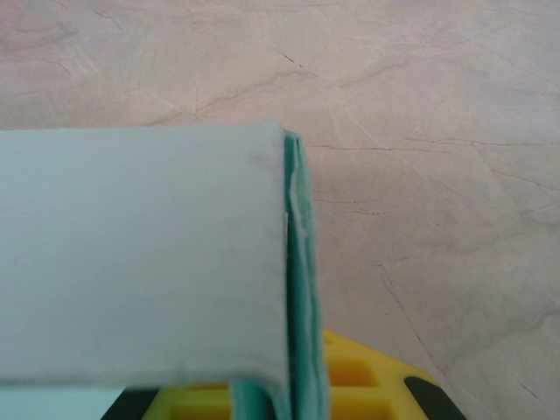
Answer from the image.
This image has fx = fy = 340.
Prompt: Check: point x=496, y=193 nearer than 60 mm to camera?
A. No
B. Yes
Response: A

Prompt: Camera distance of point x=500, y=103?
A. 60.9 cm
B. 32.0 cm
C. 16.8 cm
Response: C

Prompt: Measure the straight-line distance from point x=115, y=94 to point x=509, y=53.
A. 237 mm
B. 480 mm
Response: A

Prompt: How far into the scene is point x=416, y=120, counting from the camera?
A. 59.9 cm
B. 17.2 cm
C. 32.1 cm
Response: B

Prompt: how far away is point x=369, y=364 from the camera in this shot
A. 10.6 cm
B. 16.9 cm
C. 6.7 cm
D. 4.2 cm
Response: C

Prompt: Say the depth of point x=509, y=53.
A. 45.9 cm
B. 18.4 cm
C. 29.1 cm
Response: B

